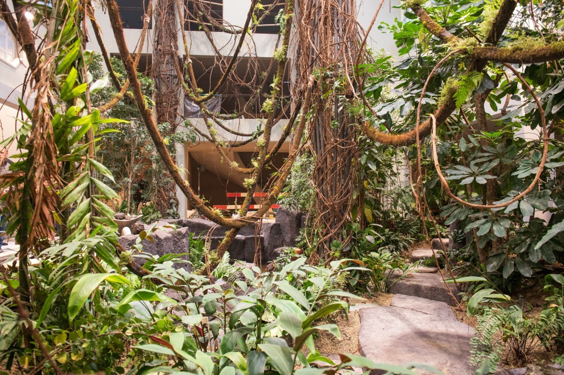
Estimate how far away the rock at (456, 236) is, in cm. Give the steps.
Opposite edges: (457, 219), (456, 250)
Real span ≈ 36.0 cm
Span in pixels = √((457 − 456)² + (250 − 219)²) = 31 px
Focal length ≈ 380 px
Distance = focal length × real span ÷ span in pixels = 380 × 36.0 ÷ 31 = 441.3 cm
